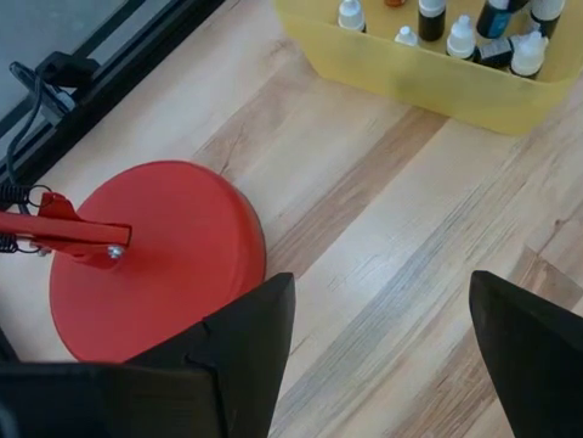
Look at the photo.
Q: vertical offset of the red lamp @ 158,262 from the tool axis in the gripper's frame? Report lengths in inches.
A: down 2
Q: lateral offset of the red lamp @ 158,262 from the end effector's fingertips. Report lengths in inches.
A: left 5
